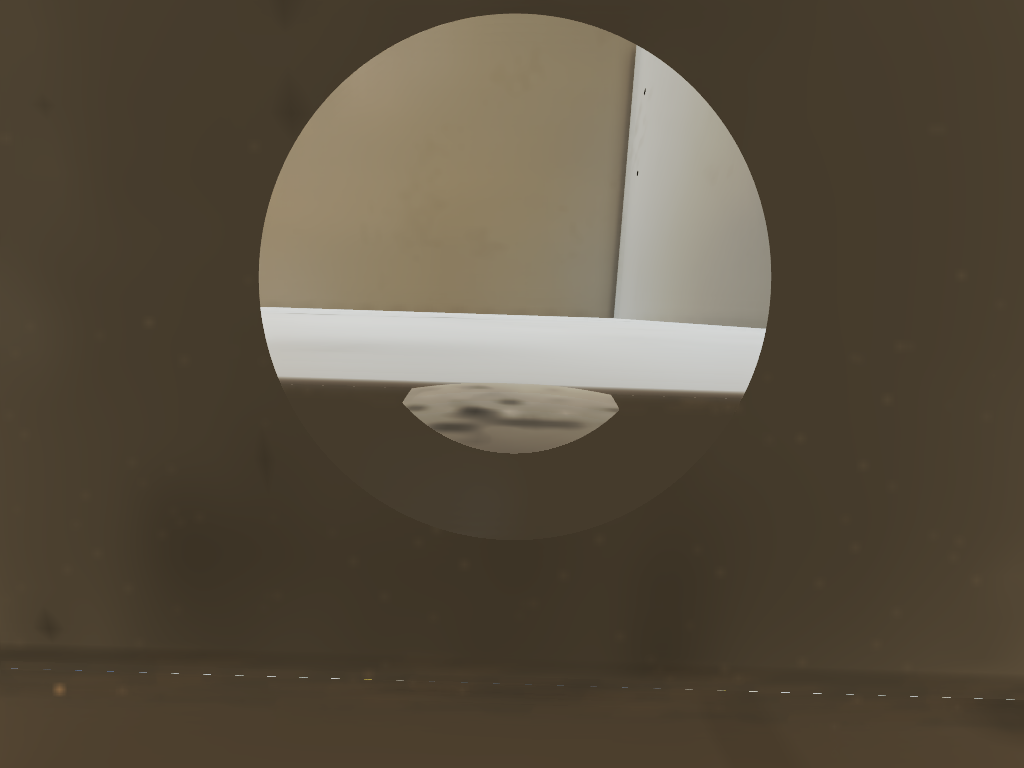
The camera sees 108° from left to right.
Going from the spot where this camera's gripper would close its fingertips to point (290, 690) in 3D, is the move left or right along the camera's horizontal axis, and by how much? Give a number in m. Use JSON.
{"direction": "left", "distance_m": 0.016}

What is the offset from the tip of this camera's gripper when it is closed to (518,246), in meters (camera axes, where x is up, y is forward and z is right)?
(0.168, 0.261, 0.002)

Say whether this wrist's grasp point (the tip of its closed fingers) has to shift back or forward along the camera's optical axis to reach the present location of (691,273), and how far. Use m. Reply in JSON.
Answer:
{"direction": "forward", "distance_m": 0.104}

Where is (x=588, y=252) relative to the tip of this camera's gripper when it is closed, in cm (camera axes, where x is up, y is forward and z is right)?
(16.2, 26.2, 7.4)

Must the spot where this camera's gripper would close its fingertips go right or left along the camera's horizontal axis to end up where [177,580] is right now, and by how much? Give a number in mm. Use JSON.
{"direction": "left", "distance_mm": 22}

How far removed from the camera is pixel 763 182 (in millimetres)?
15

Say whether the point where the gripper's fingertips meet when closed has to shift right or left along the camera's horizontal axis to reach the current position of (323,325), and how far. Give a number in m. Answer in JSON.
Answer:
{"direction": "left", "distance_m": 0.041}

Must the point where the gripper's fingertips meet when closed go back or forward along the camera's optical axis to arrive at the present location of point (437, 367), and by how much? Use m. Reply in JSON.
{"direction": "back", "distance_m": 0.095}

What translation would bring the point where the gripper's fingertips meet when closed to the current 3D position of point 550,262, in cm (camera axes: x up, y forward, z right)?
(15.2, 26.4, 3.5)

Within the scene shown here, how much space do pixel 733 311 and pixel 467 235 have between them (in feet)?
0.908

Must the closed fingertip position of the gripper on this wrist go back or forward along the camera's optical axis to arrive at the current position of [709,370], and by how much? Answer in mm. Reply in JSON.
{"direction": "back", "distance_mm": 92}

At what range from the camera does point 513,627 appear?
0.019 meters

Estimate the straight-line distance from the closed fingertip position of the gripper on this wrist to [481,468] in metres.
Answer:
0.102

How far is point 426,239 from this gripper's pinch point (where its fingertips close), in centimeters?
32.7

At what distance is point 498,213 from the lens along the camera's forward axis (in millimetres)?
375

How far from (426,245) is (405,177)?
0.219ft

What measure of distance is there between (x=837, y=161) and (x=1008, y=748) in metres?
0.029

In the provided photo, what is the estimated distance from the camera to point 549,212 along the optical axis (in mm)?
374

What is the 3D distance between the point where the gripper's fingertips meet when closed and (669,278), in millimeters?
197

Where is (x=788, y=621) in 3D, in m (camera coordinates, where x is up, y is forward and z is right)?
(-0.012, 0.019, 0.014)
